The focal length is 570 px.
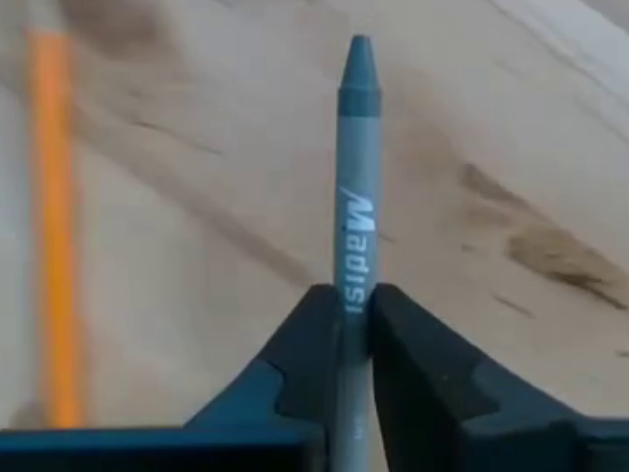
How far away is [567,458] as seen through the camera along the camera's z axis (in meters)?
0.040

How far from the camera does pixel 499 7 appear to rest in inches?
5.04

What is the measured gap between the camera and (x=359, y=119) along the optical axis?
0.100 m

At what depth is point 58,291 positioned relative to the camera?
14.5 centimetres

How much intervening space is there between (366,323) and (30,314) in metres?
0.098

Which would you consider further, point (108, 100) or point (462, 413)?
point (108, 100)

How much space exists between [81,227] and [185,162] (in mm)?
33

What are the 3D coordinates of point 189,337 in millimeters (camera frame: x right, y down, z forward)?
(-32, 26, 146)

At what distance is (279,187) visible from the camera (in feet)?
0.454

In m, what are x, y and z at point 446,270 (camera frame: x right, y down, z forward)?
(0.032, 0.008, 0.138)

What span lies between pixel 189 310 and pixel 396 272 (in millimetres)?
53

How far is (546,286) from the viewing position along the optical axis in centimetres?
13.6

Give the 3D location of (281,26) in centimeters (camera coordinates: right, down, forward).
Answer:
(-0.8, -5.0, 13.3)

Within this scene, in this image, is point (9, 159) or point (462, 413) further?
point (9, 159)

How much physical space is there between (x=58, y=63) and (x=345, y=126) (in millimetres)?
82

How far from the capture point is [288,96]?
5.32 inches

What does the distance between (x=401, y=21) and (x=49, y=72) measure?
8.7cm

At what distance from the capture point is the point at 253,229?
141 mm

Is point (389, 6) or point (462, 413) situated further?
point (389, 6)

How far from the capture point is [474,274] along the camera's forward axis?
13.8cm

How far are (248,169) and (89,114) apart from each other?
43 millimetres
